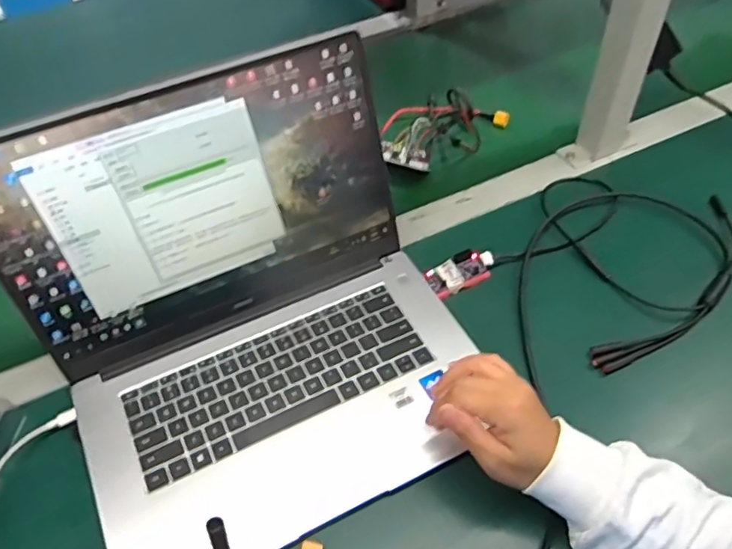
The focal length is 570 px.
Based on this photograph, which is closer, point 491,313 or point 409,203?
point 491,313

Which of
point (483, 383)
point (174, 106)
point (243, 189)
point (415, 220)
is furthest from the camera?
point (415, 220)

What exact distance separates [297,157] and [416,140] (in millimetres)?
225

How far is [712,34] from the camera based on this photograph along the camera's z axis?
1.024 metres

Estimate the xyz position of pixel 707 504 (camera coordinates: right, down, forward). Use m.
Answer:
(0.241, 0.162, 0.385)

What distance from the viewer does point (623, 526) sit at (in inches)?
14.76

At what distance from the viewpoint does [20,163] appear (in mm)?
454

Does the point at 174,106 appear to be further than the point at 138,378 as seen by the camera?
No

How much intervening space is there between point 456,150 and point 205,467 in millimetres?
516

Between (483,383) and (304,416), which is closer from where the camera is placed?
(483,383)

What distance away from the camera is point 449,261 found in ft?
1.986

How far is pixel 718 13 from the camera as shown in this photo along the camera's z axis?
102.9 centimetres

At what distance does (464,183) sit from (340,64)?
29.0 centimetres

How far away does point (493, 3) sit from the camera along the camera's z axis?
1.032 m

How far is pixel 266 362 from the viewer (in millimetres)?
539

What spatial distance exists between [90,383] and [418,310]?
1.053ft

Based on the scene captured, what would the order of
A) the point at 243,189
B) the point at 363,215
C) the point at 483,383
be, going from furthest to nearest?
the point at 363,215 > the point at 243,189 > the point at 483,383

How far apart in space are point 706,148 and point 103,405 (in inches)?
30.69

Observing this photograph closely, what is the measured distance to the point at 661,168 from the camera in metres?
0.810

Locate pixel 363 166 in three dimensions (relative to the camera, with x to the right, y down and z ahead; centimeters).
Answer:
(-0.3, -10.3, 57.1)

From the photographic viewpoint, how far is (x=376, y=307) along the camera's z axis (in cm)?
57.5

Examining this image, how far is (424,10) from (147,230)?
0.700 metres

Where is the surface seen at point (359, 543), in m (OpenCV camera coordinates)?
(-0.005, 0.216, 0.437)
